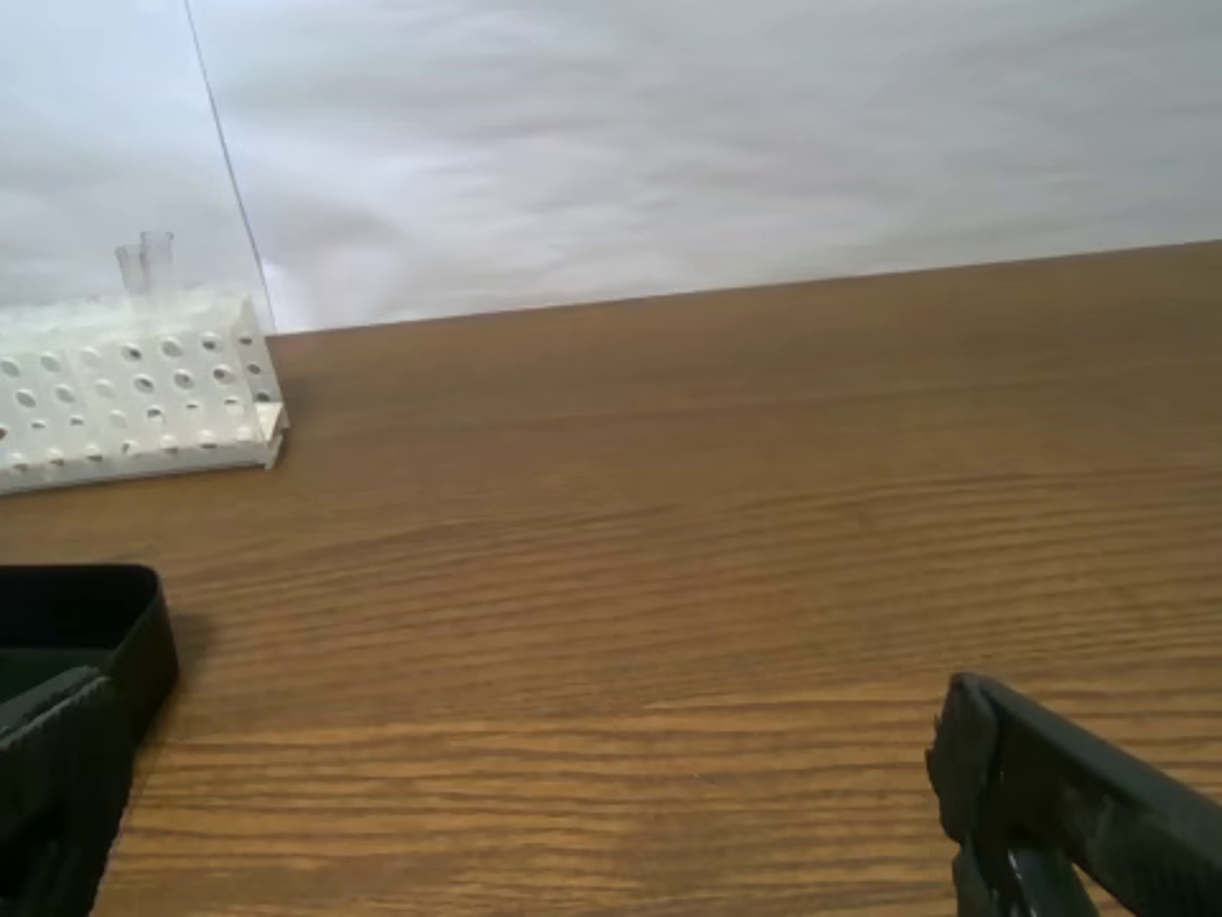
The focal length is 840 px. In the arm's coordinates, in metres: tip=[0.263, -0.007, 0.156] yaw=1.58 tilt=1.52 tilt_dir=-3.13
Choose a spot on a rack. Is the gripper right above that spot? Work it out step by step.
Rack: at (100, 396)
Spot straight below the gripper: below the picture
Offset right in the picture ≈ -0.254 m
Offset up in the picture ≈ 0.337 m
Picture right, in the arm's axes = (cos(yaw), sin(yaw)) = (cos(1.58), sin(1.58)) = (-0.009, 1.000)
Picture up, in the arm's axes = (-sin(yaw), cos(yaw)) = (-1.000, -0.009)
Move = offset right * picture right + offset up * picture up = -0.254 * (-0.009, 1.000) + 0.337 * (-1.000, -0.009) = (-0.335, -0.257) m
New position = tip + move = (0.263, -0.007) + (-0.335, -0.257) = (-0.072, -0.264) m
Length of the move = sqrt((-0.335)^2 + (-0.257)^2) = 0.422 m
Lined up (within 0.02 m)? 0.422 >= 0.02, so no
